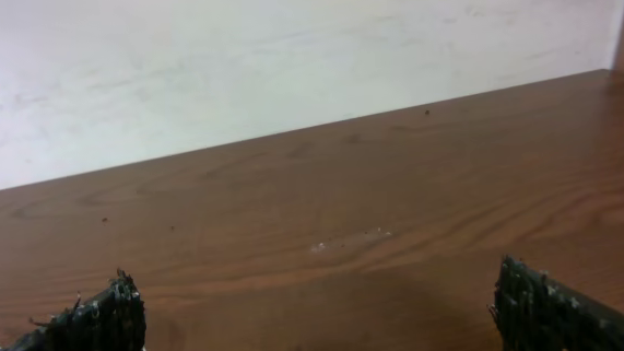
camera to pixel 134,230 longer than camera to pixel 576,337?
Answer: yes
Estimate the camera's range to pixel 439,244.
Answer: Pixel 439,244 sits about 33.2 centimetres away.
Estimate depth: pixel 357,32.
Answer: Roughly 54.9 centimetres.
